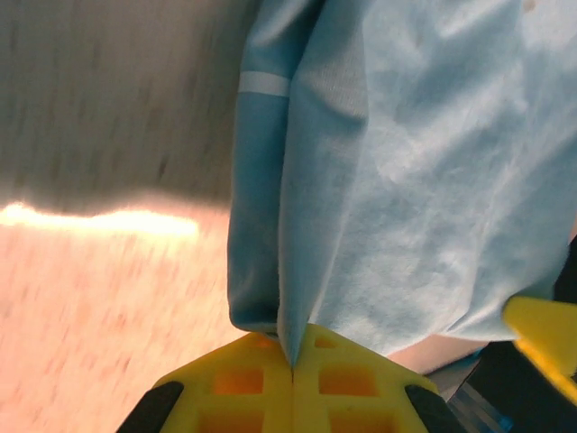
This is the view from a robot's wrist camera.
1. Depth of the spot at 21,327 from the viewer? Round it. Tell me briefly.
It's roughly 10 centimeters from the lens.
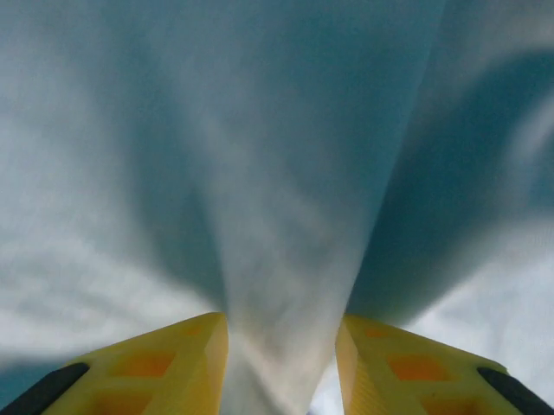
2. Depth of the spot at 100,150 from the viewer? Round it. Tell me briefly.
It's roughly 7 centimeters from the lens.
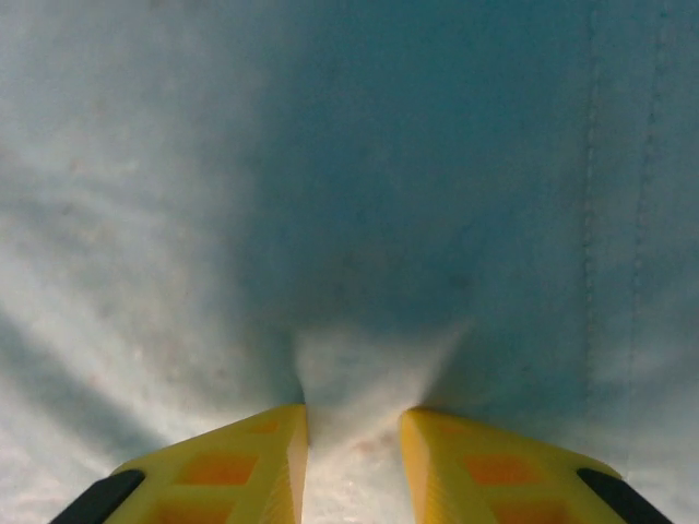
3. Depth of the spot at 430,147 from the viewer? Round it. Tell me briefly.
It's roughly 6 centimeters from the lens.
